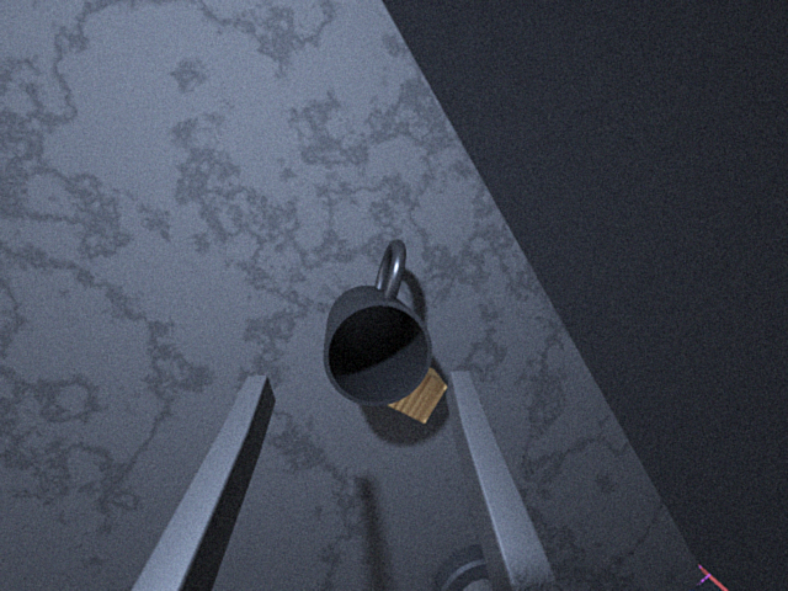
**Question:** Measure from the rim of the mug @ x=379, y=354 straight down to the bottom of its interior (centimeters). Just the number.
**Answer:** 8.0

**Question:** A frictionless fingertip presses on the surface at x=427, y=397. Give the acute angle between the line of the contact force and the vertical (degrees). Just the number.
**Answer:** 0

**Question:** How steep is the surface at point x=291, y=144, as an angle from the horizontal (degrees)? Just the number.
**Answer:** 0

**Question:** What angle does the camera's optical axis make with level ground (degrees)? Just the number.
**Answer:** 76

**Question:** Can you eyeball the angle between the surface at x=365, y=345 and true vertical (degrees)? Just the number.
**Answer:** 90

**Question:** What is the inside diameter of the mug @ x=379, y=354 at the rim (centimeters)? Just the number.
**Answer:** 6.6

